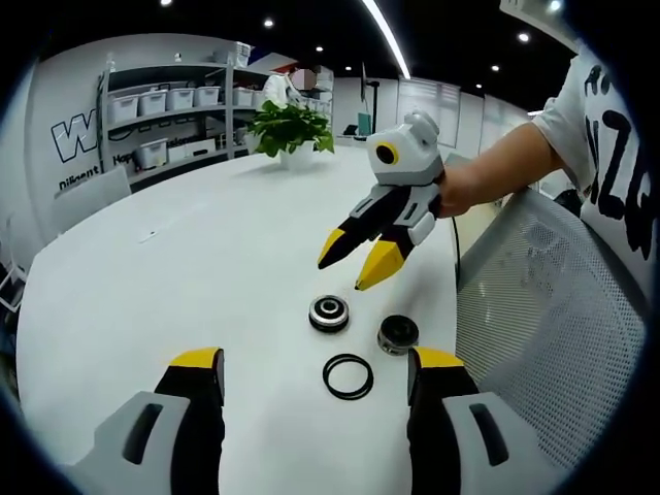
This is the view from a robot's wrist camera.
Which of the spot at pixel (447, 202) and the leafy green potted plant at (293, 129) is at the front, depth-wise?
Options: the leafy green potted plant at (293, 129) | the spot at pixel (447, 202)

the spot at pixel (447, 202)

How far from the camera would you say the spot at pixel (161, 349) is?
Options: 5.2 centimetres | 9.5 centimetres | 31.8 centimetres | 17.4 centimetres

17.4 centimetres

is the spot at pixel (391, 299) nearer to camera compared to the spot at pixel (207, 335)
Options: Yes | No

No

